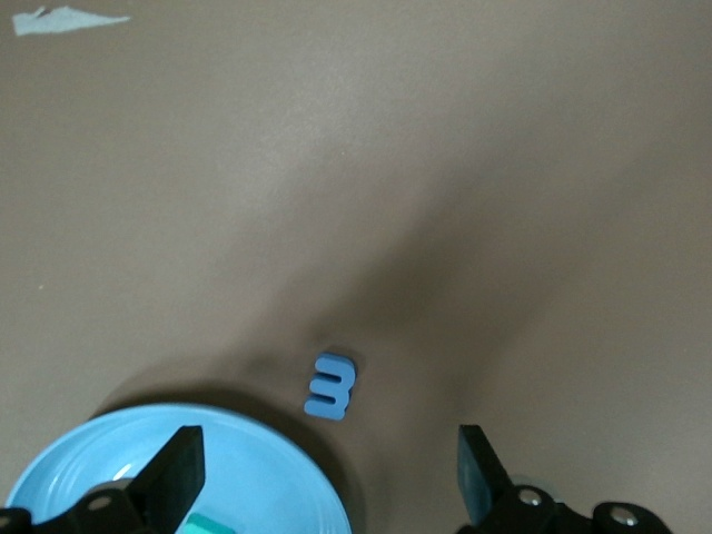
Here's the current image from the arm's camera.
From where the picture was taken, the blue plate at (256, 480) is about 255 mm away.
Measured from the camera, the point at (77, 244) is 232 mm away.
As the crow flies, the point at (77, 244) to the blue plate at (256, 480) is 168 mm.
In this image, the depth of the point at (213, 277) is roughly 237 mm.
